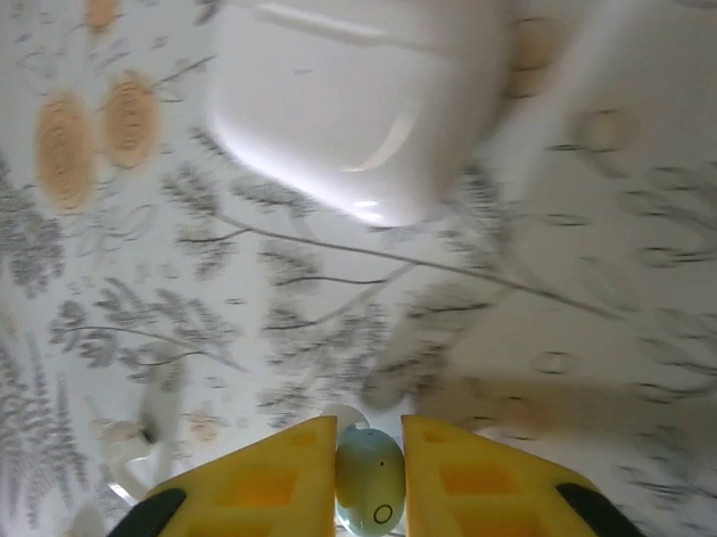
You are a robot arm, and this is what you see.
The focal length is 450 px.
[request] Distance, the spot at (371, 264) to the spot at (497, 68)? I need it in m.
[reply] 0.046
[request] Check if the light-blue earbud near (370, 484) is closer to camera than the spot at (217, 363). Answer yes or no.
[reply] yes
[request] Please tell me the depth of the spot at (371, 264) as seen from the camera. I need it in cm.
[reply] 9.9
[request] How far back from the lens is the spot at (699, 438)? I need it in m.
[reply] 0.071
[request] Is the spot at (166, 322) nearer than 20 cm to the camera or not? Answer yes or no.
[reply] yes
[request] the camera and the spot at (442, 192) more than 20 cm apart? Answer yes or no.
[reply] no
